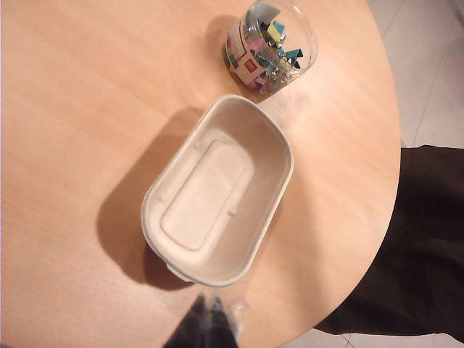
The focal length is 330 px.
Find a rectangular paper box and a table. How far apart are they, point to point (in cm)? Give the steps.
Rectangular paper box: pixel (218, 188), depth ~ 35.0 cm
Table: pixel (73, 109), depth ~ 29.1 cm
Offset across the image ~ 14.4 cm
Depth offset = 35.0 - 29.1 = 5.9 cm
Total distance = sqrt(offset across the image**2 + depth offset**2) = sqrt(14.4**2 + 5.9**2) = 15.6 cm
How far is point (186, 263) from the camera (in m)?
0.304
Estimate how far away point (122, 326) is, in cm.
27.3
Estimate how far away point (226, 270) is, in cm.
29.4
